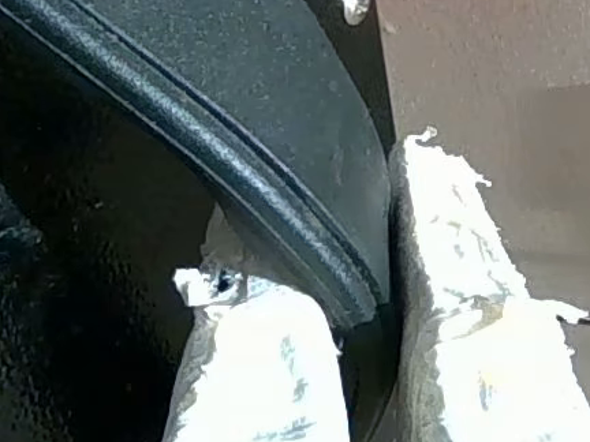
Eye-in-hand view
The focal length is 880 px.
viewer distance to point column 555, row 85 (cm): 41.0
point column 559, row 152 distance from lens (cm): 44.2
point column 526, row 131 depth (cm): 44.1
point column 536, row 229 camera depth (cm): 49.4
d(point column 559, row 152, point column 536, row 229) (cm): 6.6
